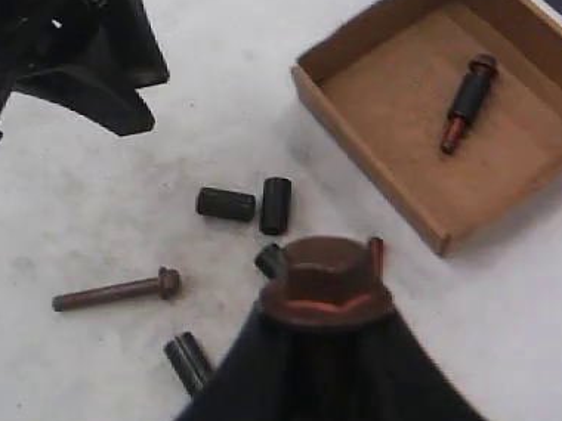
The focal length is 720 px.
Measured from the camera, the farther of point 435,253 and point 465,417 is point 435,253.
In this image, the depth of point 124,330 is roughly forty-four centimetres.
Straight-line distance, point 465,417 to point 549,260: thirty-eight centimetres.
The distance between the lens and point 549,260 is forty-four centimetres.
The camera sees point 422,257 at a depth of forty-five centimetres.
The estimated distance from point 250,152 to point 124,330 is fourteen centimetres.
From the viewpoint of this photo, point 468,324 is forty-three centimetres away.
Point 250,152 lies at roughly forty-eight centimetres from the camera.
